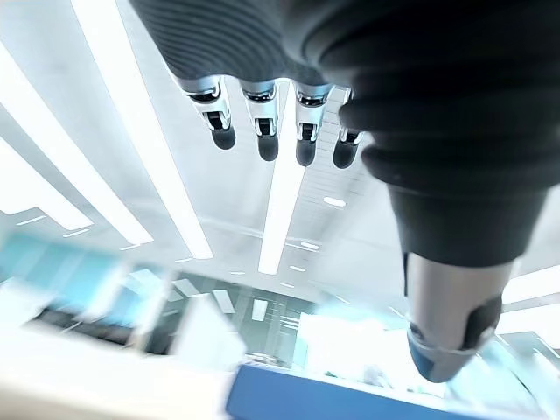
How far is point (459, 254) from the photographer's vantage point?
68 millimetres

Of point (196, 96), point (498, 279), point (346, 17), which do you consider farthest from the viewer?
point (196, 96)

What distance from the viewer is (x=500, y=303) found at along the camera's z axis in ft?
0.271

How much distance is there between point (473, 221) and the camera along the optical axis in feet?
0.204

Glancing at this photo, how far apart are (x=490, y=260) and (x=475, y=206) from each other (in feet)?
0.054

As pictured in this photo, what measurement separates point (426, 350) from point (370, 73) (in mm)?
100

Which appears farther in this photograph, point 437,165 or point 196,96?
point 196,96

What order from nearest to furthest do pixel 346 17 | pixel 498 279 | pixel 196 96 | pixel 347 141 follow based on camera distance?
pixel 346 17 < pixel 498 279 < pixel 196 96 < pixel 347 141

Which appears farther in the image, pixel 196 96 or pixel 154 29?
pixel 196 96

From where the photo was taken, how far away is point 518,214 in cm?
6.0

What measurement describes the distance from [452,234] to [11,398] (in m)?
0.281

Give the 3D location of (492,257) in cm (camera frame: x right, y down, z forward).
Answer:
(5.0, 0.8, 6.6)

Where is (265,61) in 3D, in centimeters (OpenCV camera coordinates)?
(-0.6, -4.5, 7.6)

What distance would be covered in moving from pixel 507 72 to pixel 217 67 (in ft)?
0.229

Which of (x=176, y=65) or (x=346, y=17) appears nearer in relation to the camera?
(x=346, y=17)

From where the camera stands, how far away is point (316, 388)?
178 mm

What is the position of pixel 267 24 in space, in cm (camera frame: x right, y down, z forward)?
(-0.4, -4.7, 6.4)

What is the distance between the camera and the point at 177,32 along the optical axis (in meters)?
0.067

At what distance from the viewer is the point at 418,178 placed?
0.197 ft

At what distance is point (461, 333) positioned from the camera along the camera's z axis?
3.47 inches

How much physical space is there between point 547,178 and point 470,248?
20 mm

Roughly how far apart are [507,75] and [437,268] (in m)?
0.046

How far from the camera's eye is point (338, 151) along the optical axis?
16.2cm
